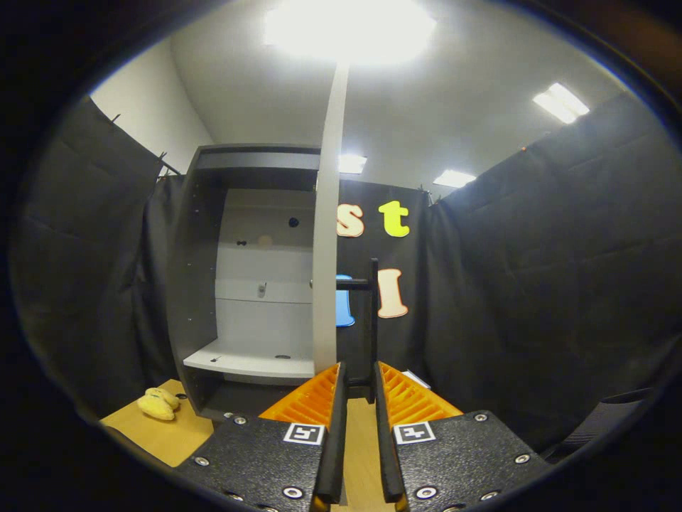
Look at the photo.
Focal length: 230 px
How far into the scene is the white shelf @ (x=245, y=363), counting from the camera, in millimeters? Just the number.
476
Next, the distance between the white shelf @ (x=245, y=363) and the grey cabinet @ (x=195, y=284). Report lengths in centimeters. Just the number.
28.4
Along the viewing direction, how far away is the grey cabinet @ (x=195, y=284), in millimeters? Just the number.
564
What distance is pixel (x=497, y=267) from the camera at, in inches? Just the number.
35.0
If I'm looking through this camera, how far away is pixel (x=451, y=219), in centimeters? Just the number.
132.5
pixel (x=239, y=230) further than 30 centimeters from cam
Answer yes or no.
Yes
